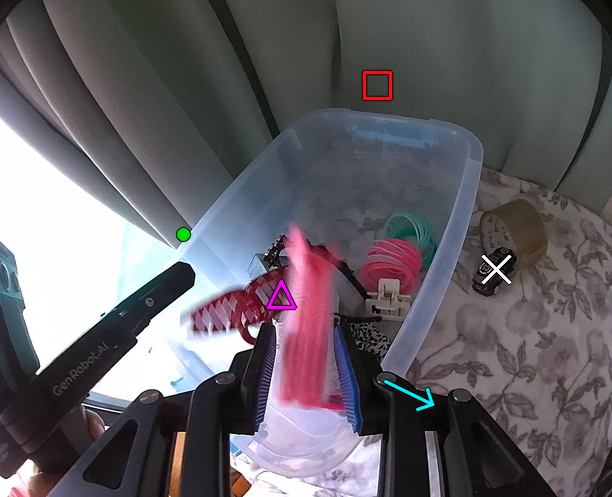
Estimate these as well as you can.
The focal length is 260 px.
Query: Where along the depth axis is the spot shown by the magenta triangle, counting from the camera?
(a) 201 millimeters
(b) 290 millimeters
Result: (a)
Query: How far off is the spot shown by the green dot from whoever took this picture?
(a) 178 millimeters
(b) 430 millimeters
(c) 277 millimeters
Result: (c)
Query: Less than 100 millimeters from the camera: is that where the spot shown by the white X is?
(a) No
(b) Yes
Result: (a)
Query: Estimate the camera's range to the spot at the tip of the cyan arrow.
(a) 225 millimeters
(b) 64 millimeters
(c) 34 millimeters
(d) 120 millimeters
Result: (b)
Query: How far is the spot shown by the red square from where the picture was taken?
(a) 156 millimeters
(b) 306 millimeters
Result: (b)
